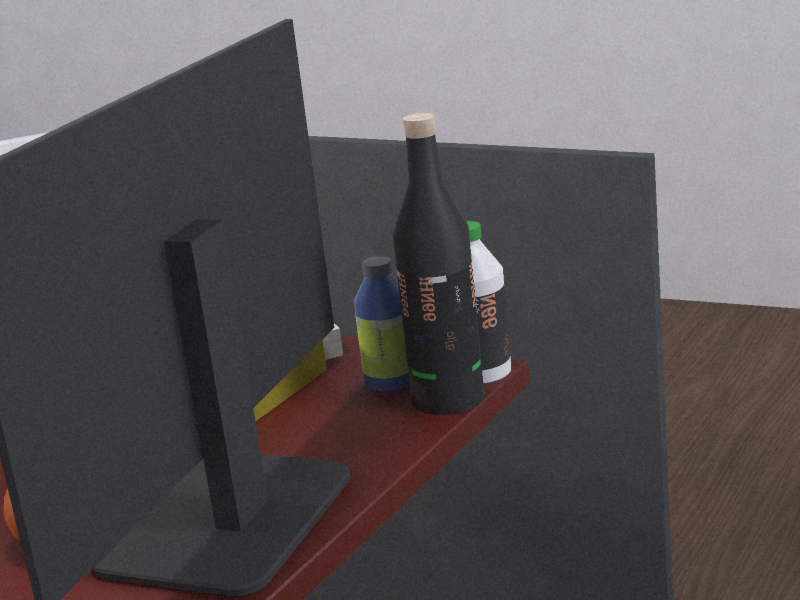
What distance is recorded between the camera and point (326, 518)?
1240mm

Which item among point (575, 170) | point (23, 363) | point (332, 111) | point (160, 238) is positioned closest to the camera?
point (23, 363)

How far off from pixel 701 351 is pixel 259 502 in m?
2.546

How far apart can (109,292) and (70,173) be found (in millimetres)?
102

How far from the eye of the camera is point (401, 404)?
1441 millimetres

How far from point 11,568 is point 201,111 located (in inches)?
17.10

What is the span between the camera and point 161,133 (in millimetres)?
1119

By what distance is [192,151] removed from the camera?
1.165 metres

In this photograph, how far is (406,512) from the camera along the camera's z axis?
2.162m

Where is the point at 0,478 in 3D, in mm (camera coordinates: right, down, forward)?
(-399, 178, 1382)

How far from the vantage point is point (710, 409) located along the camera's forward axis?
10.868 ft

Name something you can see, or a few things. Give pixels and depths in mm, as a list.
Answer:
- monitor (163,329): 1133 mm

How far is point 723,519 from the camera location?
2.853 metres

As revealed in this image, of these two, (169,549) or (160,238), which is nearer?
(160,238)

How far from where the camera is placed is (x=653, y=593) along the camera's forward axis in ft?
6.479

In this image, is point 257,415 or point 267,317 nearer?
point 267,317

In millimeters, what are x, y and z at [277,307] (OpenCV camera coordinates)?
(-117, 7, 1323)

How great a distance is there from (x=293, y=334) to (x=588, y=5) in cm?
261.0
